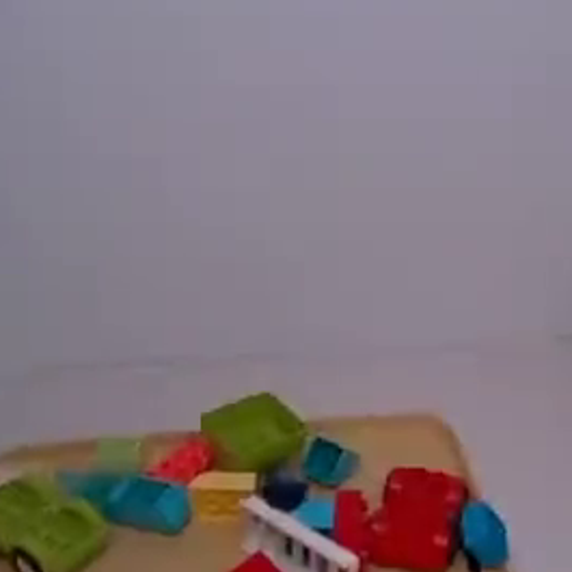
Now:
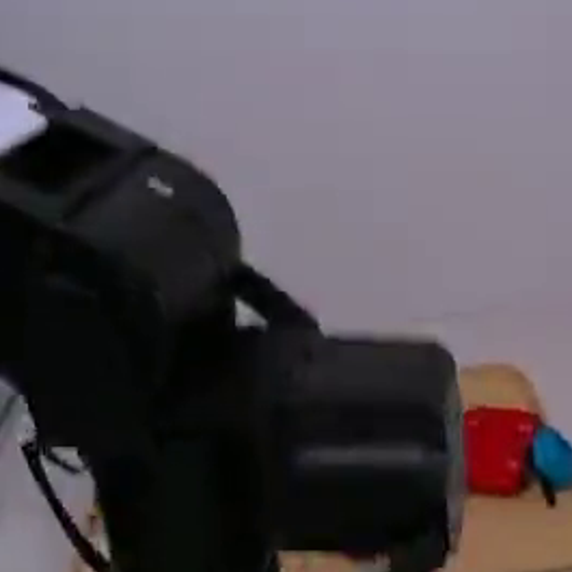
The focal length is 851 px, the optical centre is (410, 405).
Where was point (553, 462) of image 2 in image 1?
[482, 540]
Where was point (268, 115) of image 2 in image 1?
[195, 117]
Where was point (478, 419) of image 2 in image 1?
[401, 482]
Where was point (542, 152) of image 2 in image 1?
[488, 190]
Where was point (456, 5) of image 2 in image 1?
[415, 24]
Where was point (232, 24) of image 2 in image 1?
[163, 12]
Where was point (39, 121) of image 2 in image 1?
moved
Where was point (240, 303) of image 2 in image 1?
moved
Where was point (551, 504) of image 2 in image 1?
out of view
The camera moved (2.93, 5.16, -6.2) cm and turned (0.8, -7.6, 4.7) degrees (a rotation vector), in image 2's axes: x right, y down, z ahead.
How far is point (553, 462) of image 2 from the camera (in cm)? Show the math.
Same point in image 1: (482, 540)
Lens distortion: small
With the camera's turn undone = (482, 540) rotated by (-0.8, 7.6, -4.7) degrees = (610, 544)
Disparity in y = 544 - 462 = 82 px
Pixels from centre = 544 - 405 = 139 px
Depth = (focal length · move down - pixels from centre · move ahead) / disparity = (851 · 5.16 - 139 · (-6.2)) / 82 = (4391.16 - (-861.8)) / 82 = 5252.96 / 82 = 64.1 cm
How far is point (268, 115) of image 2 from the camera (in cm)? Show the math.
Same point in image 1: (195, 117)
Lens distortion: small
With the camera's turn undone = (195, 117) rotated by (-0.8, 7.6, -4.7) degrees = (291, 151)
Disparity in y = 151 - 115 = 36 px
Pixels from centre = 151 - 405 = -254 px
Depth = (focal length · move down - pixels from centre · move ahead) / disparity = (851 · 5.16 - (-254) · (-6.2)) / 36 = (4391.16 - 1574.8) / 36 = 2816.36 / 36 = 78.2 cm
